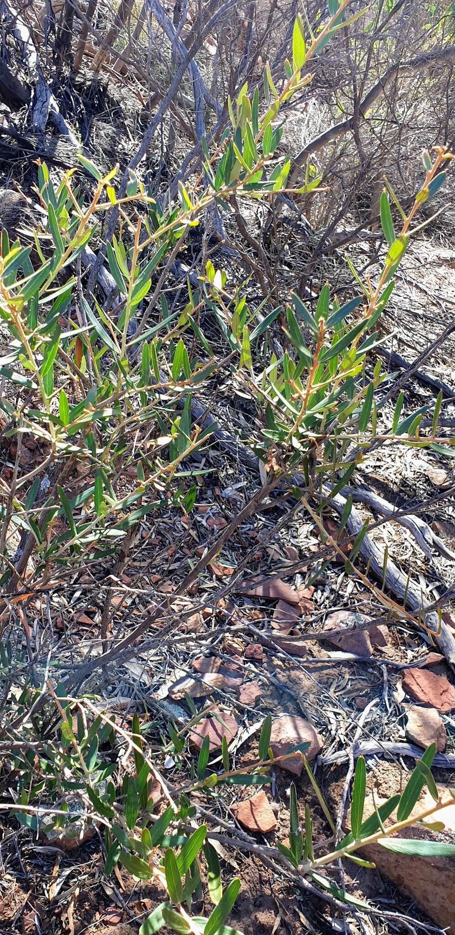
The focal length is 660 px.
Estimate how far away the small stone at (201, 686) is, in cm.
212.3
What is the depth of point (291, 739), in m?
2.086
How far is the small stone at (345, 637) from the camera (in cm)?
245.1
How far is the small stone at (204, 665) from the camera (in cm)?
223.2
